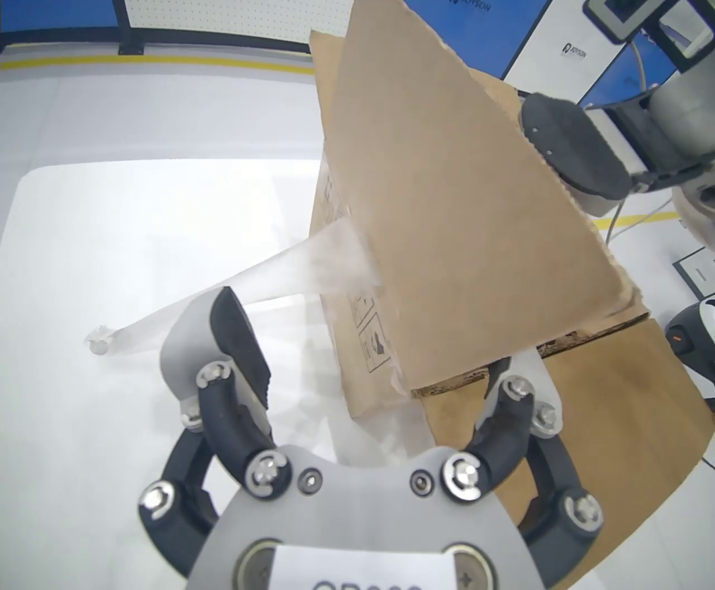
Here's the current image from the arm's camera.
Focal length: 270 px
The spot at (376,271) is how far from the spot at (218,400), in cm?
12.1
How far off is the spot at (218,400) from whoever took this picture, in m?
0.068
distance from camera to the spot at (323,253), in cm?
19.8
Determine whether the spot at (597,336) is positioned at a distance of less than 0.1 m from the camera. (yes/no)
no
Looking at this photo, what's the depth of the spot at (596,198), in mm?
92
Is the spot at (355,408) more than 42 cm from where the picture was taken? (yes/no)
no
